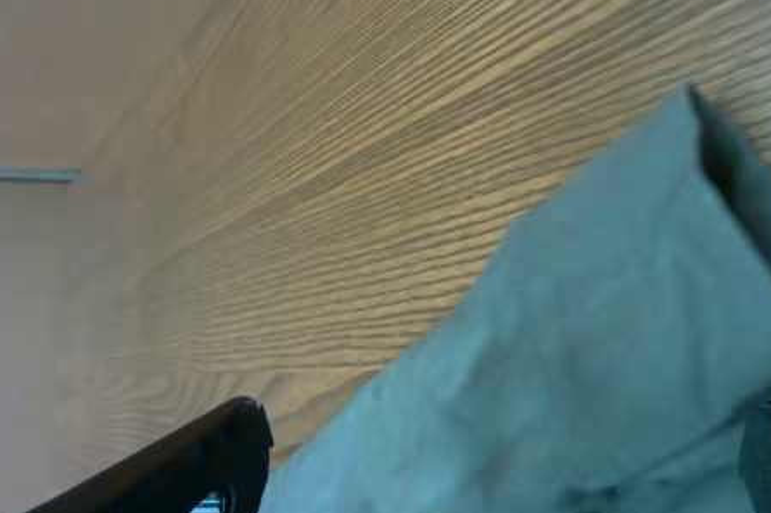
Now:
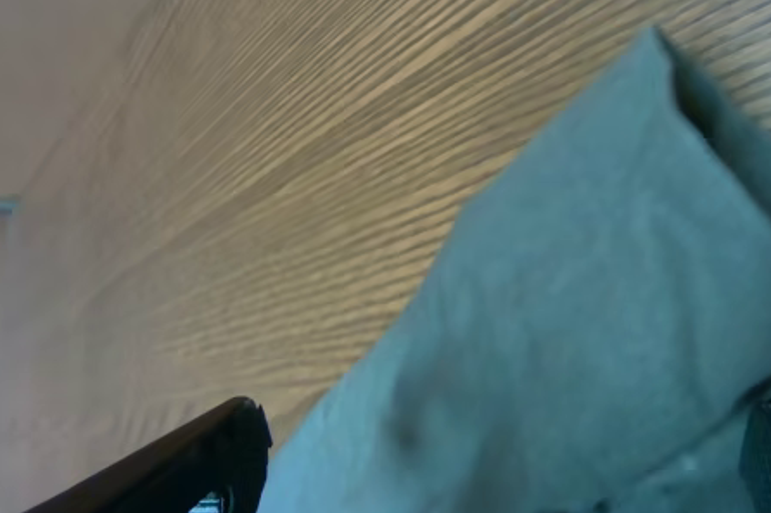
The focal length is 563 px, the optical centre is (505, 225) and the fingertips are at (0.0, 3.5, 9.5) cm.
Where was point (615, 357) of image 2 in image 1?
[636, 366]
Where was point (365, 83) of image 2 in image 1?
[422, 97]
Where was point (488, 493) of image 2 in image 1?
[523, 470]
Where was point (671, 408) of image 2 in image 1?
[680, 412]
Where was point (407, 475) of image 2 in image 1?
[453, 451]
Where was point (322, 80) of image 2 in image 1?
[382, 90]
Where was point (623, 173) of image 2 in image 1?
[651, 218]
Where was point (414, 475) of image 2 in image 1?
[459, 451]
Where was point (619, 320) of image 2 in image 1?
[641, 336]
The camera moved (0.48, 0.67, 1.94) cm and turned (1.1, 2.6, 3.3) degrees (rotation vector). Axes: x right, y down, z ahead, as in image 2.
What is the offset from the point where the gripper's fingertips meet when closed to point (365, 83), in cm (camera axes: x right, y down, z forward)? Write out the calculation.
Same point in image 1: (422, 97)
Lens distortion: small
Corrected for the turn = (422, 97) rotated by (-1.1, -2.6, -3.3) degrees = (389, 113)
Shift in y = 113 - 83 = 30 px
Pixels from centre = 113 - 225 = -112 px
Depth = (focal length * move down - pixels from centre * move ahead) / shift = (563 * 0.67 - (-112) * 1.94) / 30 = (377.21 - (-217.28)) / 30 = 594.49 / 30 = 19.8 cm
Right of the camera = (x - centre x) * depth / focal length = (365 - 505) * 19.8 / 563 = -4.9 cm
Down from the camera = (y - centre y) * depth / focal length = (83 - 225) * 19.8 / 563 = -5.0 cm
From the fingertips = (right, down, depth) - fingertips = (-4.9, -5.0, 19.8) - (0.0, 3.5, 9.5) = (-4.9, -8.5, 10.3) cm
Would the fingertips close on that exact spot? no
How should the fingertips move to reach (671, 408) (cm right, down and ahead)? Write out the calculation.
Same point in image 1: (680, 412)
Lens distortion: small
Corrected for the turn = (680, 412) rotated by (-1.1, -2.6, -3.3) degrees = (664, 412)
Shift in x = 664 - 671 = -7 px, too small to triangulate
Depth by eye ≈ 10.8 cm
Right of the camera = (x - centre x) * depth / focal length = (671 - 505) * 10.8 / 563 = 3.2 cm
Down from the camera = (y - centre y) * depth / focal length = (408 - 225) * 10.8 / 563 = 3.5 cm
From the fingertips = (right, down, depth) - fingertips = (3.2, 3.5, 10.8) - (0.0, 3.5, 9.5) = (3.2, 0.0, 1.3) cm
Would the fingertips close on that exact spot? maybe
